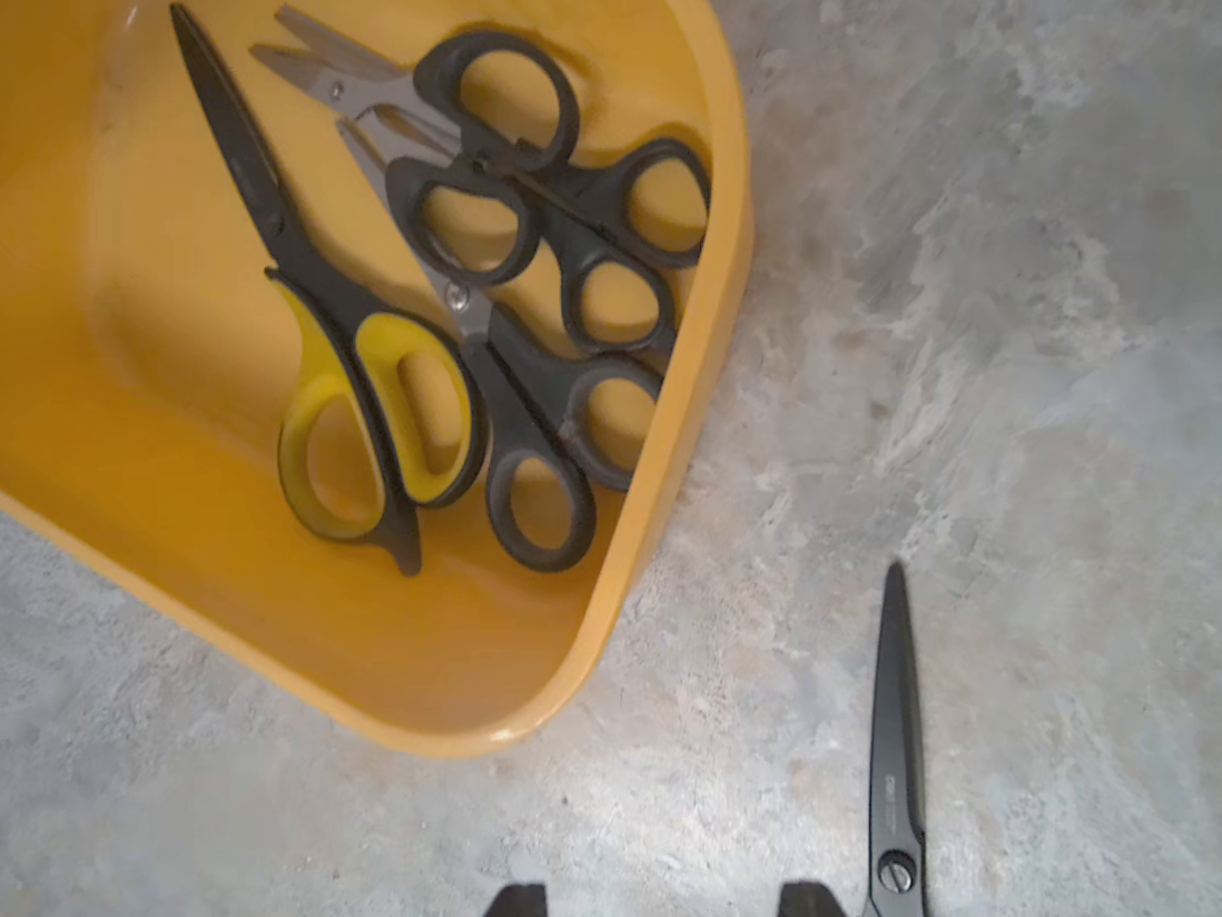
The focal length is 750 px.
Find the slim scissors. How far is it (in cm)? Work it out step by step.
Position in the image: (570, 206)
Endpoints: (425, 254), (553, 60)
Size in pixels = sqrt((553 - 425)^2 + (254 - 60)^2) = 232 px
Physical size ≈ 6.1 cm
Depth = focal length * physical size / size in pixels = 750 * 6.1 / 232 = 19.7 cm
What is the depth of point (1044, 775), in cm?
18.9
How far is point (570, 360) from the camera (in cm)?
21.0
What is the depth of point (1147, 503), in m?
0.173
